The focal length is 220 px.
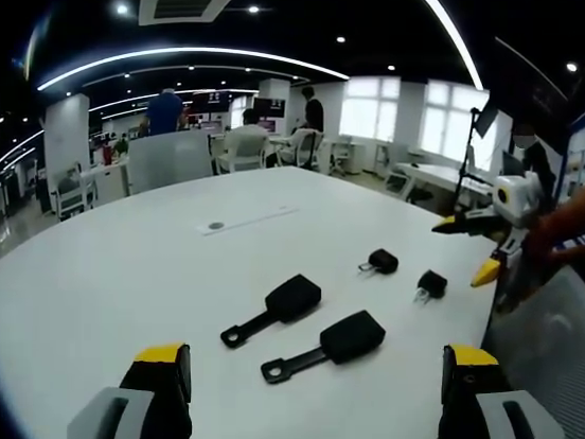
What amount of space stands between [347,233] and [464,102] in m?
4.472

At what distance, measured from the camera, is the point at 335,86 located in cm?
498.8

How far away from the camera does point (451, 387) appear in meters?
0.052

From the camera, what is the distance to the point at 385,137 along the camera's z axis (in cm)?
432.9

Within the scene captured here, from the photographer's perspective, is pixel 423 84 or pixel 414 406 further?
pixel 423 84

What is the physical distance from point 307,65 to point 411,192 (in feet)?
12.956

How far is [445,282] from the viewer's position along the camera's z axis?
321 millimetres

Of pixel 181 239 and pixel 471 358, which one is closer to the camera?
pixel 471 358

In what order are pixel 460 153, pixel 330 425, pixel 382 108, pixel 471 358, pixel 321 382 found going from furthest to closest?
pixel 382 108 → pixel 460 153 → pixel 321 382 → pixel 330 425 → pixel 471 358

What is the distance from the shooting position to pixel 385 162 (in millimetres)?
4280

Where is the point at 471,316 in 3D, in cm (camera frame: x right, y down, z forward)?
(30.2, 16.1, 26.4)

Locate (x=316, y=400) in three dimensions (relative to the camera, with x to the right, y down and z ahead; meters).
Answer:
(0.020, 0.189, 0.178)

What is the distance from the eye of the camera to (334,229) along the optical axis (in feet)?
1.807

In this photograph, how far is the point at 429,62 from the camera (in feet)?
9.524

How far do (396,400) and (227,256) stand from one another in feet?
1.240

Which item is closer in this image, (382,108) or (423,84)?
(423,84)

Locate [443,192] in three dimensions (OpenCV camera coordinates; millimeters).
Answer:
(1799, -365, 2243)

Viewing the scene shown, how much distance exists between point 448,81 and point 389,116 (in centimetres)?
158.0

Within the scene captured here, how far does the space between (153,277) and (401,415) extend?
43.8cm

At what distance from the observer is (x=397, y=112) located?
3973 mm

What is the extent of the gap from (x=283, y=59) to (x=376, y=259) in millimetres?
5033

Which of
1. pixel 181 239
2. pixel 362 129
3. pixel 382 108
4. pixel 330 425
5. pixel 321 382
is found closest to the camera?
pixel 330 425

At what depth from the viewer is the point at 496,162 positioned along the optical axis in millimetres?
2630
